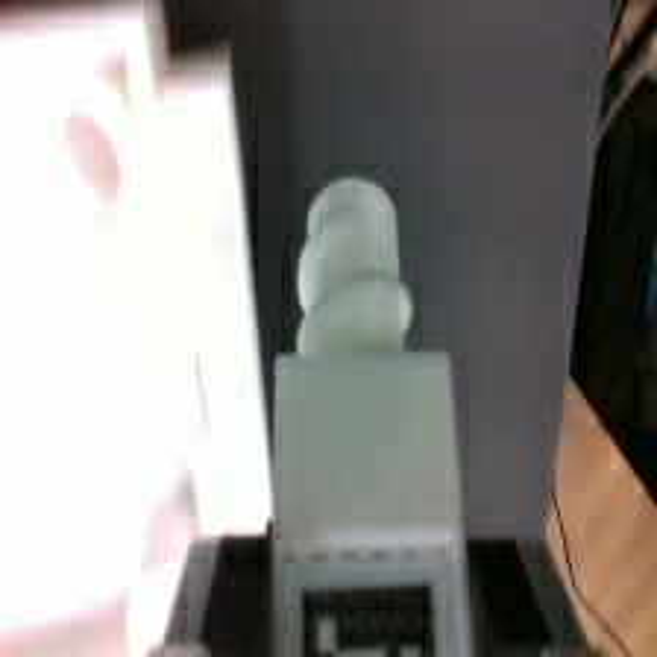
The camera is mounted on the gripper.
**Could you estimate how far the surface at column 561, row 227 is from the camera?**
Seen from the camera, the surface at column 561, row 227 lies at a depth of 20.7 cm.

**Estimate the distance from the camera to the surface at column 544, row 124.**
The camera is separated from the surface at column 544, row 124 by 19.4 cm.

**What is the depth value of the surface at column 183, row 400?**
The surface at column 183, row 400 sits 16.7 cm from the camera.

